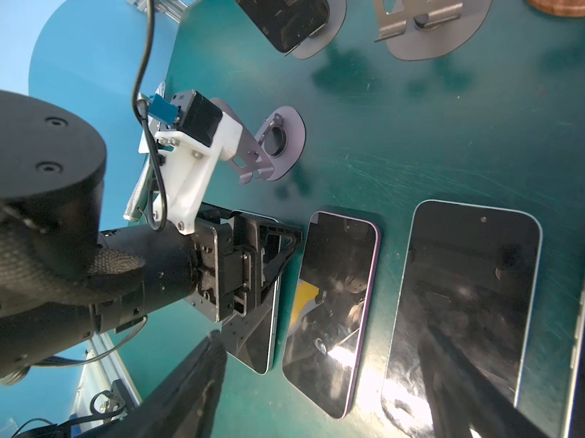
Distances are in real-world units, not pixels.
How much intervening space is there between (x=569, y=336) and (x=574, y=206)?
0.217ft

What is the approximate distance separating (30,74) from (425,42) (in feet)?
2.223

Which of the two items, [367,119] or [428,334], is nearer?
[428,334]

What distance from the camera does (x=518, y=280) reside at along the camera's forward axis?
0.431ft

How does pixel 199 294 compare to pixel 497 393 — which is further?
pixel 199 294

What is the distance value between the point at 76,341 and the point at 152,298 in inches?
1.35

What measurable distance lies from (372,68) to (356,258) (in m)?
0.168

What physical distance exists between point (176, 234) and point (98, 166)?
79 mm

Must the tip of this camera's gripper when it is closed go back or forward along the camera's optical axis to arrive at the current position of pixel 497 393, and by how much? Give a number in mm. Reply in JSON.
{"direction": "back", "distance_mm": 36}

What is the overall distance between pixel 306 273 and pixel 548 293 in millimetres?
170

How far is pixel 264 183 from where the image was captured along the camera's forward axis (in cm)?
30.4

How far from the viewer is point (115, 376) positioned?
1.673 feet

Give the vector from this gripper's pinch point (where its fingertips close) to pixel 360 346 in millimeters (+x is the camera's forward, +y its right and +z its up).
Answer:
(99, 46, -49)

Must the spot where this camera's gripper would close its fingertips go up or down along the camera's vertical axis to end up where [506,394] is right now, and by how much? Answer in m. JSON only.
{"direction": "down", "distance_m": 0.047}

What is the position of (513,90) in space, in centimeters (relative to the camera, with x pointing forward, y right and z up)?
(14.5, 14.8, 8.0)

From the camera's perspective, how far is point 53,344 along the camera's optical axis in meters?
0.129

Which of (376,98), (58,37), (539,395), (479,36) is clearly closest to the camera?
(539,395)

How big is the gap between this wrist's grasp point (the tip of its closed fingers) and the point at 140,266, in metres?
0.100

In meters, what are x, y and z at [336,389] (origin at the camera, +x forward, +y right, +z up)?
(0.203, 0.037, -0.127)

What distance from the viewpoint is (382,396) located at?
179 millimetres

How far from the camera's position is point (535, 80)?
0.454ft

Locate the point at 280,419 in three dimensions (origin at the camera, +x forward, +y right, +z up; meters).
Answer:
(0.241, -0.009, -0.172)

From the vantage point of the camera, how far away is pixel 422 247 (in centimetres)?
16.8

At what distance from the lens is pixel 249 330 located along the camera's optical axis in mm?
279

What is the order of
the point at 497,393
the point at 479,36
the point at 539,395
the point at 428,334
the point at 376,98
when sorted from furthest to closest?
the point at 376,98 > the point at 479,36 > the point at 539,395 > the point at 428,334 > the point at 497,393

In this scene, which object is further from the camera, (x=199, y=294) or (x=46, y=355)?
(x=199, y=294)

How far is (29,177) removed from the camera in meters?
0.084
